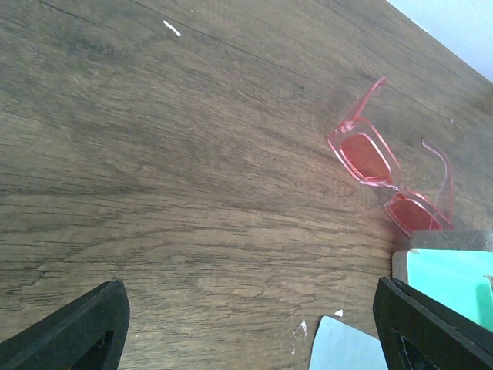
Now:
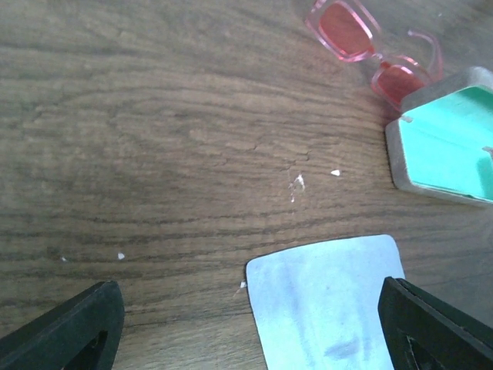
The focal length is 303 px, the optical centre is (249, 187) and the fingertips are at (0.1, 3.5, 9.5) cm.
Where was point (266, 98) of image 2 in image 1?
[279, 232]
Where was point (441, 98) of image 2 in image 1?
[453, 250]
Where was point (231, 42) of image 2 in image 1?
[252, 169]
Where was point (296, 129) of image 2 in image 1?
[305, 266]
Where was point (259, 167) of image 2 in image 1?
[264, 316]
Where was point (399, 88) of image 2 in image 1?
[410, 217]
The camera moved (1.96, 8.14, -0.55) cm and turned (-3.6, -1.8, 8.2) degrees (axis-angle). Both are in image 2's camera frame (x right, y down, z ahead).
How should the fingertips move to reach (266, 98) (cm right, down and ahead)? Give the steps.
In image 1: (279, 232)
Lens distortion: small
Without the rotation = (279, 232) rotated by (3.6, 1.8, -8.2) degrees = (293, 208)
Parallax in y = 208 − 98 = 110 px
Pixels from centre = 208 − 187 = 21 px
Depth = (focal length × move down − pixels from centre × move ahead) ÷ parallax = (303 × 8.14 − 21 × (-0.55)) ÷ 110 = (2466.42 − (-11.55)) ÷ 110 = 2477.97 ÷ 110 = 22.5 cm
Right of the camera = (x − centre x) × depth ÷ focal length = (266 − 249) × 22.5 ÷ 303 = 1.3 cm
Down from the camera = (y − centre y) × depth ÷ focal length = (98 − 187) × 22.5 ÷ 303 = -6.6 cm
Offset = (right, down, depth) − fingertips = (1.3, -6.6, 22.5) − (0.1, 3.5, 9.5) = (1.2, -10.1, 13.0) cm
Between the fingers? no
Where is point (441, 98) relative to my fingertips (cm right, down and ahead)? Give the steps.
In image 1: (453, 250)
Lens distortion: small
Without the rotation = (453, 250) rotated by (3.6, 1.8, -8.2) degrees = (471, 201)
Parallax in y = 201 − 98 = 103 px
Pixels from centre = 201 − 187 = 14 px
Depth = (focal length × move down − pixels from centre × move ahead) ÷ parallax = (303 × 8.14 − 14 × (-0.55)) ÷ 103 = (2466.42 − (-7.7)) ÷ 103 = 2474.12 ÷ 103 = 24.0 cm
Right of the camera ≈ 15.3 cm
Down from the camera ≈ -7.2 cm
Offset = (right, down, depth) − fingertips = (15.3, -7.2, 24.0) − (0.1, 3.5, 9.5) = (15.2, -10.7, 14.5) cm
Between the fingers? no
